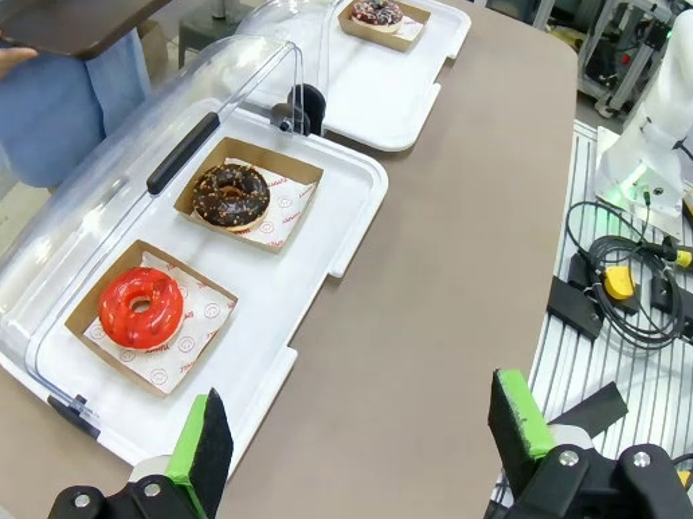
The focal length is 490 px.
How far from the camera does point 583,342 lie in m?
0.72

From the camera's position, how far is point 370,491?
442mm

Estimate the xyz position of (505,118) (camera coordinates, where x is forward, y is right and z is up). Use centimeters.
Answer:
(74.8, 26.3, 22.8)

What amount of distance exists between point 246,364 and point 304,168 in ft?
0.84

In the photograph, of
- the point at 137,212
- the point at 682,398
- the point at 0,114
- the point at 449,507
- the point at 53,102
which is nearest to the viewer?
the point at 137,212

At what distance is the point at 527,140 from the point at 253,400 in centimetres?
57.2

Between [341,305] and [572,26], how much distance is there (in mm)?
2583

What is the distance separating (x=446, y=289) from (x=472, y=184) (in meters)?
0.18

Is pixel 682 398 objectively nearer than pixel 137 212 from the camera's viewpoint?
No

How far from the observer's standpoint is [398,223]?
0.61 meters

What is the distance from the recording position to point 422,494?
44.6cm

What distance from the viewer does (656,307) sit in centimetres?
76.9

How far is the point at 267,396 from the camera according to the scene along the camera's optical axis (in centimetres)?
45.4

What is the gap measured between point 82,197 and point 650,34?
2.42 m

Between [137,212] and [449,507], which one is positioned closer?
[137,212]

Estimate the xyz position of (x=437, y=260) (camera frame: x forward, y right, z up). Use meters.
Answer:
(0.588, 0.111, -0.002)

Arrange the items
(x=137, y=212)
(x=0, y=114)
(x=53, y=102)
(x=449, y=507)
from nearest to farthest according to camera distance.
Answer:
(x=137, y=212)
(x=449, y=507)
(x=0, y=114)
(x=53, y=102)

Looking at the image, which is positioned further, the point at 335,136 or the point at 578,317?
the point at 578,317

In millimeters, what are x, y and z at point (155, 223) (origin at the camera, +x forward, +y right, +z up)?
(556, -230, 43)

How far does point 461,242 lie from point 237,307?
0.29 metres

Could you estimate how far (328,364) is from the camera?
505 millimetres

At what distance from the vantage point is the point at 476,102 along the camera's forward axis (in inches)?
29.87

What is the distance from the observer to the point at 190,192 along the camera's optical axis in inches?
21.74
